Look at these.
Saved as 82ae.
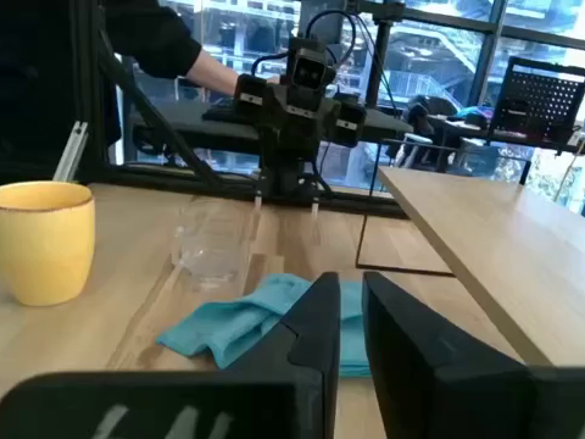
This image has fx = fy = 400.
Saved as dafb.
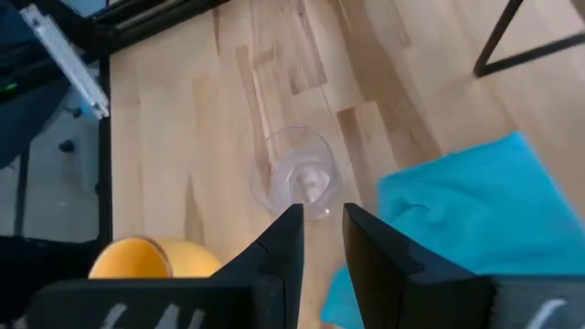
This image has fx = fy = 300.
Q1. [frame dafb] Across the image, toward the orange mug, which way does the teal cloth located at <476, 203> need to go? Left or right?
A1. Left.

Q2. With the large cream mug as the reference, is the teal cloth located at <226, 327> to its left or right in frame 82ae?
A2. Right.

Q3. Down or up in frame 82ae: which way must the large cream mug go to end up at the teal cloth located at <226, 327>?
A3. Down.

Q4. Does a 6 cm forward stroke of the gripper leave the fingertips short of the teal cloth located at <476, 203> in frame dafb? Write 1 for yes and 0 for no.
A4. 1

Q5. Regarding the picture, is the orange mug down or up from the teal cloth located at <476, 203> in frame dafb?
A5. Down.

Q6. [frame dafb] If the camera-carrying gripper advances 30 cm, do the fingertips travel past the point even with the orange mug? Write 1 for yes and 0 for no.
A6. 1

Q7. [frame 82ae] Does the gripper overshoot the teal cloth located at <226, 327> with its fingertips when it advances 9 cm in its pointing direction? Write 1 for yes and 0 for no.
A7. 0

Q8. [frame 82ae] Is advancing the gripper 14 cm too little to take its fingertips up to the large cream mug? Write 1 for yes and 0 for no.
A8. 1

